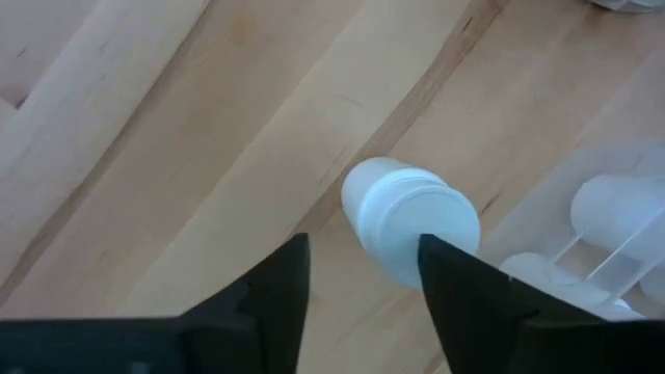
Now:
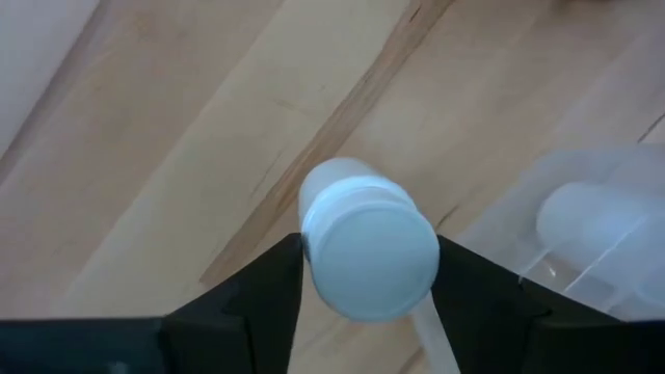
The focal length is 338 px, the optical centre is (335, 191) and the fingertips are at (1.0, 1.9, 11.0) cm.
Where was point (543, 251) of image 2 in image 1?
[576, 237]
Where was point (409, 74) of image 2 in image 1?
[462, 77]
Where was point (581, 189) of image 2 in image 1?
[611, 179]
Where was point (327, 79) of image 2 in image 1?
[390, 79]
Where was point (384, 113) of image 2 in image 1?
[438, 111]
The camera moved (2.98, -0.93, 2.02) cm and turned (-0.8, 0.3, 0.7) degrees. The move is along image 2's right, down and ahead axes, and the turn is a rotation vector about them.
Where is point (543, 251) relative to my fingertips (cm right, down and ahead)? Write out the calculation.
Same point in image 1: (576, 237)
Lens distortion: small
Corrected for the turn = (576, 237) rotated by (0.8, -0.3, -0.7) degrees = (573, 229)
Disparity in x = 573 - 543 = 30 px
Pixels from centre = 573 - 335 = 238 px
Depth = (focal length * move right - pixels from centre * move ahead) / disparity = (338 * 2.98 - 238 * 2.02) / 30 = (1007.24 - 480.76) / 30 = 526.48 / 30 = 17.5 cm
Right of the camera ≈ 10.9 cm
Down from the camera ≈ 3.2 cm
From the fingertips = (right, down, depth) - fingertips = (10.9, 3.2, 17.5) - (1.0, 1.9, 11.0) = (9.9, 1.3, 6.5) cm
Between the fingers? no
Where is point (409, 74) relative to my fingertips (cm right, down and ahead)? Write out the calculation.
Same point in image 1: (462, 77)
Lens distortion: small
Corrected for the turn = (462, 77) rotated by (0.8, -0.3, -0.7) degrees = (459, 70)
Disparity in x = 459 - 409 = 50 px
Pixels from centre = 459 - 335 = 124 px
Depth = (focal length * move right - pixels from centre * move ahead) / disparity = (338 * 2.98 - 124 * 2.02) / 50 = (1007.24 - 250.48) / 50 = 756.76 / 50 = 15.1 cm
Right of the camera = (x - centre x) * depth / focal length = (409 - 335) * 15.1 / 338 = 3.3 cm
Down from the camera = (y - centre y) * depth / focal length = (74 - 191) * 15.1 / 338 = -5.2 cm
From the fingertips = (right, down, depth) - fingertips = (3.3, -5.2, 15.1) - (1.0, 1.9, 11.0) = (2.3, -7.1, 4.1) cm
Between the fingers? no
